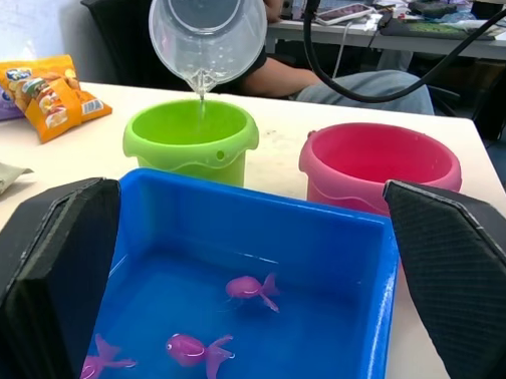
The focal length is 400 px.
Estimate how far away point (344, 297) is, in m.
0.284
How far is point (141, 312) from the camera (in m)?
0.280
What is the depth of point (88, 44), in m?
0.957
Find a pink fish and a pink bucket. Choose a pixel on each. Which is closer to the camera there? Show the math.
Pink fish: pixel (186, 348), depth ≈ 24.1 cm
Pink bucket: pixel (348, 161), depth ≈ 37.4 cm
Depths: 24.1 < 37.4
Closer to the camera: pink fish
